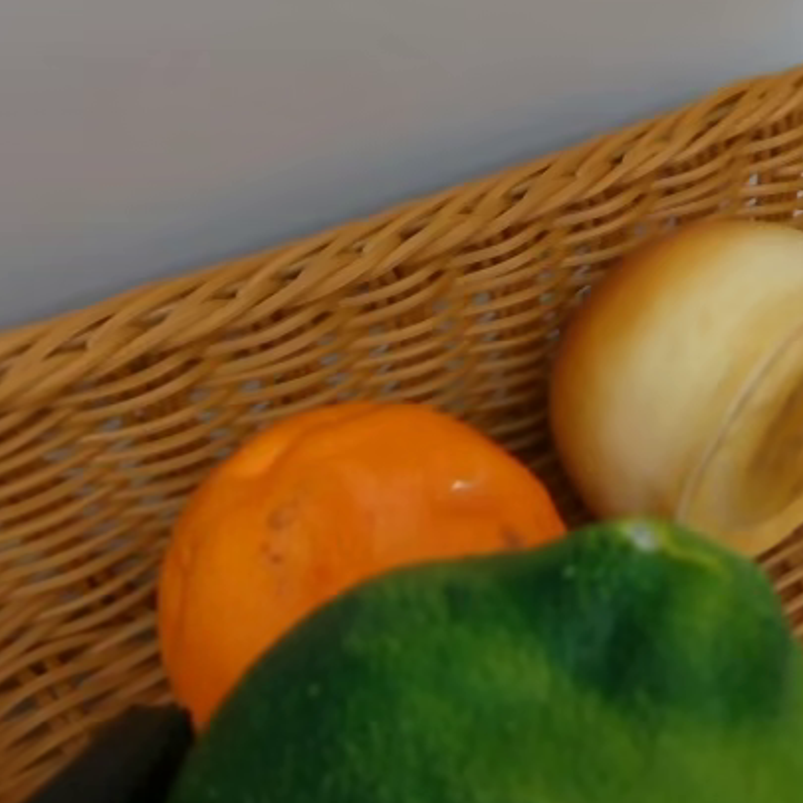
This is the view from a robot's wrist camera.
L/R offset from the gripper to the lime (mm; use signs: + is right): +1
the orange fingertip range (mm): 71
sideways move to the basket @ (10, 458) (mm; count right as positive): -80
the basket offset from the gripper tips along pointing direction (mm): 84
